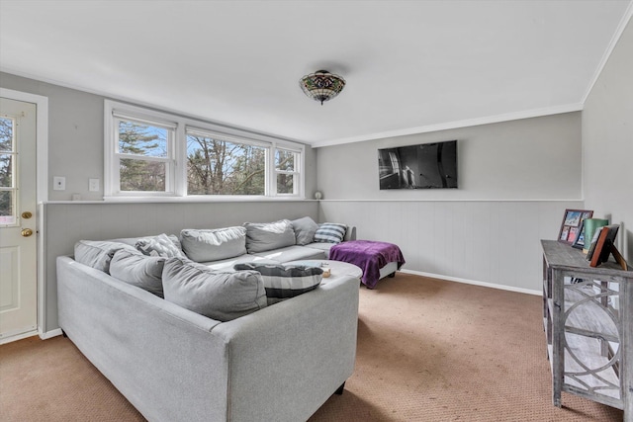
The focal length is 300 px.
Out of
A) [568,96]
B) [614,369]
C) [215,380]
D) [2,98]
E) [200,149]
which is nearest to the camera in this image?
[215,380]

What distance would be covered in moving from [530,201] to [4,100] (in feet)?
16.8

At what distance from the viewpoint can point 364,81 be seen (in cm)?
260

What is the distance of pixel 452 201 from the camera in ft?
13.1

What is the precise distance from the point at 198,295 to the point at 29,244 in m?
2.30

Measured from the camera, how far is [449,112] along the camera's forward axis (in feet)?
11.5

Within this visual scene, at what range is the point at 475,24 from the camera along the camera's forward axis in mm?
1762

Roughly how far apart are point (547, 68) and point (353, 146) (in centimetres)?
298

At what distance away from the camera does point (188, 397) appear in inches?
44.6

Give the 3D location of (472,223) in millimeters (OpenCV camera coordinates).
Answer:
(2024, 167, 3857)

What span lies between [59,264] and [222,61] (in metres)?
2.05

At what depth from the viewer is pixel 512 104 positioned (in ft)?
10.6

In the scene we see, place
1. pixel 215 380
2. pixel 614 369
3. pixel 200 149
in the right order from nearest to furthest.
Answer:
1. pixel 215 380
2. pixel 614 369
3. pixel 200 149

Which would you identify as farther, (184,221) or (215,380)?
(184,221)

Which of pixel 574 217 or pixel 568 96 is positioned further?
pixel 568 96

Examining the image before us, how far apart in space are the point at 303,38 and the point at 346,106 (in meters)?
1.46

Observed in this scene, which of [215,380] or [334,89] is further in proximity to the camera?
[334,89]

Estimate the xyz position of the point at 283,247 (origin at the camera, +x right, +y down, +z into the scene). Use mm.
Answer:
(-462, 510, 4141)

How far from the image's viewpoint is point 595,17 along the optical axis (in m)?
1.70

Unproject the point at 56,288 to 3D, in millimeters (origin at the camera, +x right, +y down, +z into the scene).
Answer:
(-2154, 640, 2463)

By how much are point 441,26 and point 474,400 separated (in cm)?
218

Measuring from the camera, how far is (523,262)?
353 cm

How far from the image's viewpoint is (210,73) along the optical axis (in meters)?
2.45
